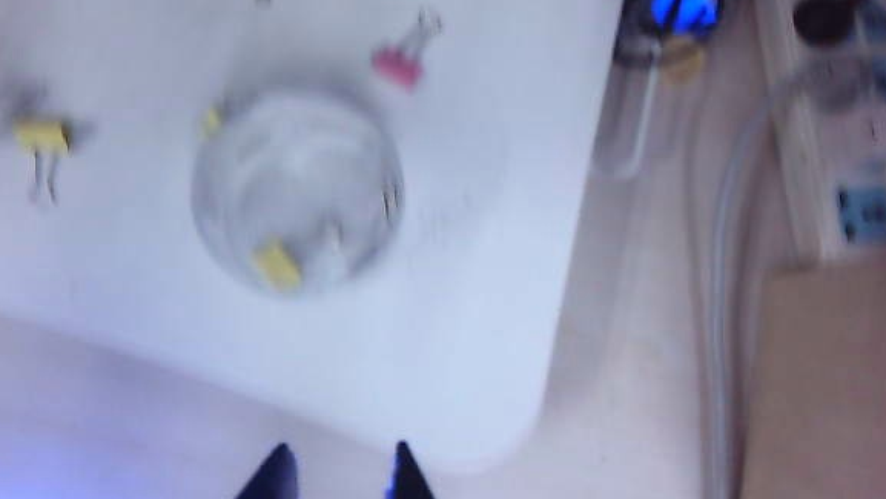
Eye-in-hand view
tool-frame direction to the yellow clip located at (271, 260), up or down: Down.
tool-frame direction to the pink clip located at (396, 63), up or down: Down.
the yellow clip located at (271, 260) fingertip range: 290 mm.
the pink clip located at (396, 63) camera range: 397 mm.
